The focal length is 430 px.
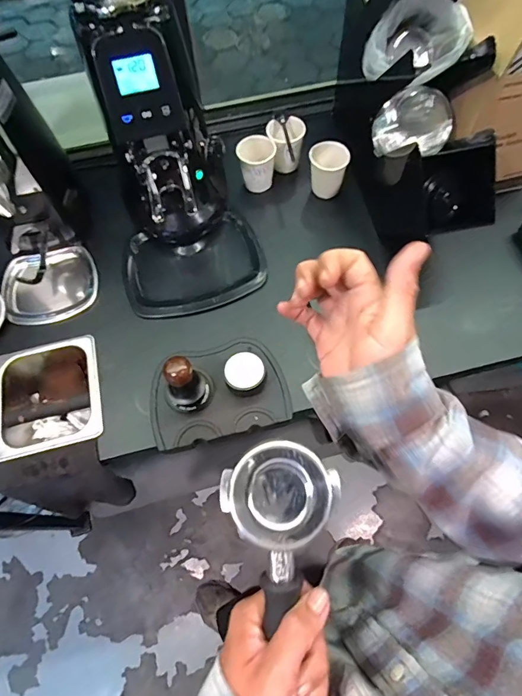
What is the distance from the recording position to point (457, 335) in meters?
0.68

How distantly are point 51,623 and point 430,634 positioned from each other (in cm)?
146.8

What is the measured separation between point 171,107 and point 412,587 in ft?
1.96

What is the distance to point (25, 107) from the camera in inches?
26.01

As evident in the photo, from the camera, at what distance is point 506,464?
0.31 meters

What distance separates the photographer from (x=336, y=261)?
12.16 inches

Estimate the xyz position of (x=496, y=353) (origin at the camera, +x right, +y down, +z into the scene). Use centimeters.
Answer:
(37.0, 0.9, 66.9)

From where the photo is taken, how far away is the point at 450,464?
0.30 m

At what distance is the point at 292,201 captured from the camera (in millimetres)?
819

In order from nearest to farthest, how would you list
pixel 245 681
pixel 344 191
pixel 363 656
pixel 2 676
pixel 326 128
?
pixel 245 681 → pixel 363 656 → pixel 344 191 → pixel 326 128 → pixel 2 676

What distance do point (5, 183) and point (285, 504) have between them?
0.63 m

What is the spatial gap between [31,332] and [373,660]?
68.7 centimetres

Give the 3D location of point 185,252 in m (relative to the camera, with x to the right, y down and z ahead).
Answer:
(-0.138, -0.175, 0.787)

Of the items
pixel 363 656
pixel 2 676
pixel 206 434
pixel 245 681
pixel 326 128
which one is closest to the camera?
pixel 245 681

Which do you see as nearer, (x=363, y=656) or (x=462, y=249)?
(x=363, y=656)

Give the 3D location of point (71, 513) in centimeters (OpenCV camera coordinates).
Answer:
(-34.9, 30.5, 78.6)

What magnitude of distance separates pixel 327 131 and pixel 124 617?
1.49m

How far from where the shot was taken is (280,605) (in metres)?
0.29

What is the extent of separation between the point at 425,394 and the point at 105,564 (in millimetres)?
1456

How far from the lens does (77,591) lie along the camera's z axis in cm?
138.6

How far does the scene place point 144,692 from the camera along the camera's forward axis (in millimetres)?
1260

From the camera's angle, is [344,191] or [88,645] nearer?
[344,191]
